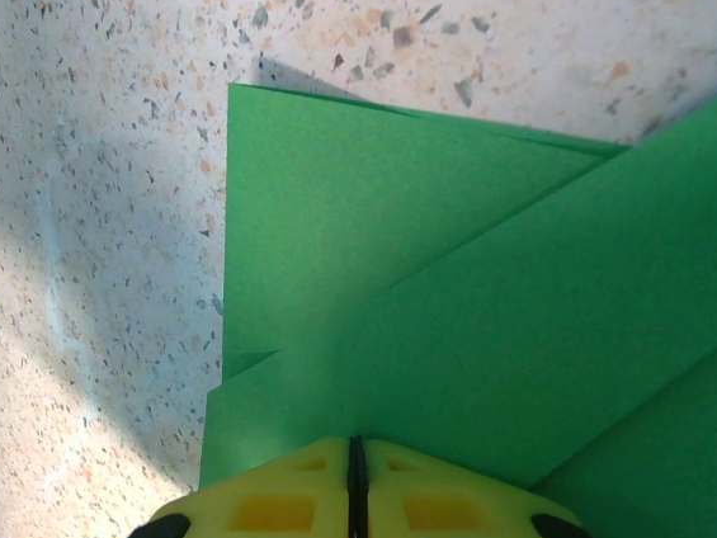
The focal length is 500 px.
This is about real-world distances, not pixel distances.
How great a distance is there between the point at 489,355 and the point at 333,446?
0.102ft

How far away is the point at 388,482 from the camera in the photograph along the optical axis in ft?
0.230

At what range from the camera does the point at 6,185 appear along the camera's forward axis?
0.164 meters

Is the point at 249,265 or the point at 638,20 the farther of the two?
the point at 249,265

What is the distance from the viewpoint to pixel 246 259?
9.9 centimetres

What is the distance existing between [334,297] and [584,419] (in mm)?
43

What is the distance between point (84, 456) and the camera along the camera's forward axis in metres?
0.175

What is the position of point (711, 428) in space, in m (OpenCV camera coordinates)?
(0.040, 0.018, 0.056)

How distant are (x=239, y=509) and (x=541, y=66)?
0.226ft

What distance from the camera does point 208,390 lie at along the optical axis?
0.389 ft

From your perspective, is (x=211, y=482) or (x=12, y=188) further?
(x=12, y=188)

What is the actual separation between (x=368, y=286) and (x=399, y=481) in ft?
0.100

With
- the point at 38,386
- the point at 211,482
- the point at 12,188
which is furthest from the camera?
the point at 38,386

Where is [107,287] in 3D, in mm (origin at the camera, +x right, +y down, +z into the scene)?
(-71, 5, 138)

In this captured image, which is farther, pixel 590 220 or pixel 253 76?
pixel 253 76

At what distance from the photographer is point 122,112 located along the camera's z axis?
116 millimetres

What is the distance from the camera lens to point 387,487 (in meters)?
0.068

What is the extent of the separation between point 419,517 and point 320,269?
4.2 centimetres

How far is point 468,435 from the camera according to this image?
7.5 cm

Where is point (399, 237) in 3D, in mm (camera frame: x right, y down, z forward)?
(6, -5, 77)

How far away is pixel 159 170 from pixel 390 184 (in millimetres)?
62

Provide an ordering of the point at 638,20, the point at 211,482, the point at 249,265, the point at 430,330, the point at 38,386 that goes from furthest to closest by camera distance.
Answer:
the point at 38,386 > the point at 211,482 > the point at 249,265 > the point at 430,330 > the point at 638,20

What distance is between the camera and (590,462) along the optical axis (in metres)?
0.065
